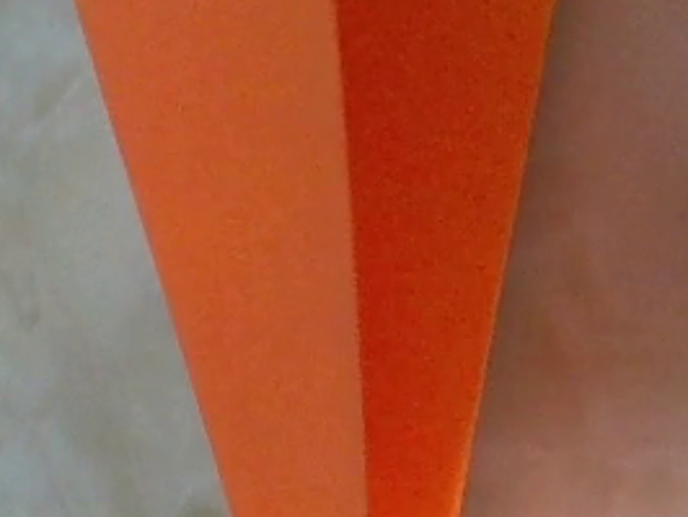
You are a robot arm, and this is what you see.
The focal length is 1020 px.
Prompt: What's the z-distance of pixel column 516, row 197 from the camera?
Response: Approximately 13 centimetres

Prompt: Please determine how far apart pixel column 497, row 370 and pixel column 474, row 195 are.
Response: Approximately 3 centimetres

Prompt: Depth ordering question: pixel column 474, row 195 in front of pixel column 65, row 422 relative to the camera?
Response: Yes

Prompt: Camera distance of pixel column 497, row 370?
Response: Approximately 14 centimetres

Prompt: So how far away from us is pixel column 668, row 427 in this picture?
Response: Approximately 12 centimetres

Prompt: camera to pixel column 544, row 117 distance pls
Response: Approximately 13 centimetres

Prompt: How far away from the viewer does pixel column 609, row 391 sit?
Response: Approximately 13 centimetres

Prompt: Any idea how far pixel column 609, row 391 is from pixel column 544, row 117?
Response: Approximately 4 centimetres

